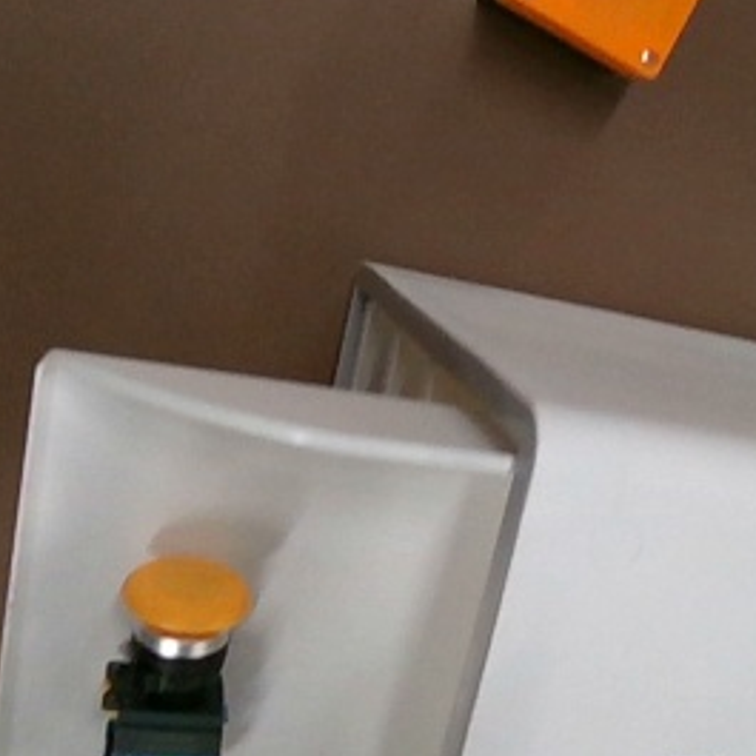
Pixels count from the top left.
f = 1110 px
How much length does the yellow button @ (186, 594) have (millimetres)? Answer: 38
